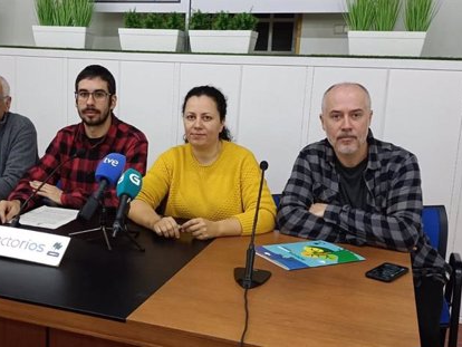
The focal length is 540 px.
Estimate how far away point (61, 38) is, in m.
3.400
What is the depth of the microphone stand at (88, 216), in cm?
174.9
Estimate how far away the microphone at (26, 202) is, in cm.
193.7
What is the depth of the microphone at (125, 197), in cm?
157.0
